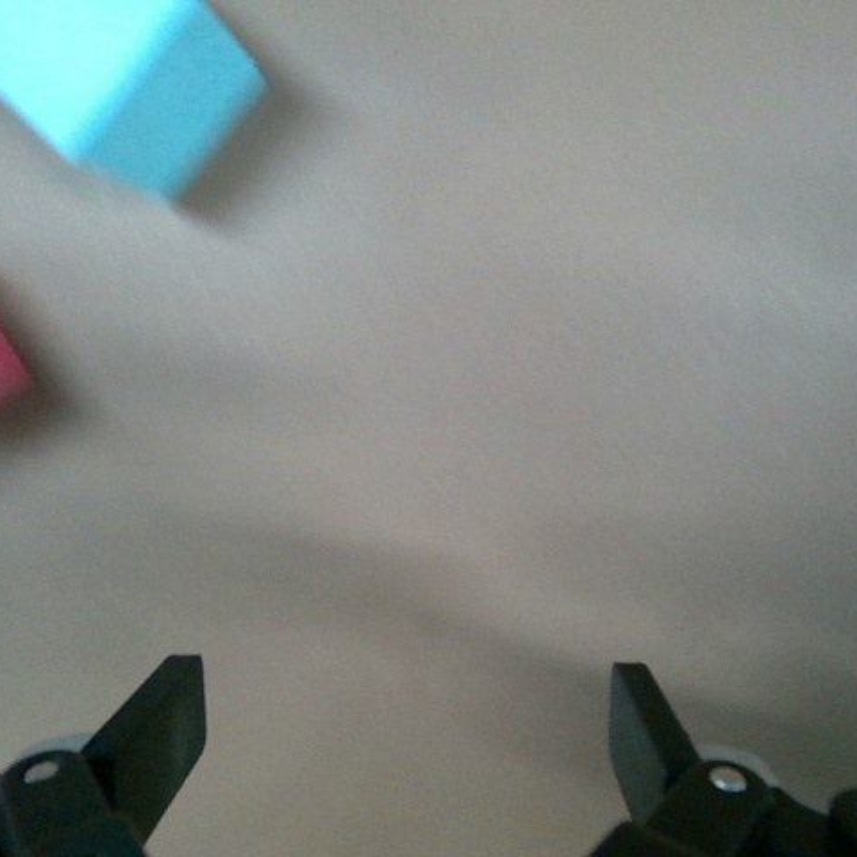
If the end effector travels 7 cm straight along where it's pointed, does it stop short of the blue foam cube? (yes/no)
No

Move the jaws to point at the blue foam cube: how far each way in cm? Positive means right and down.
(-8.4, -16.2)

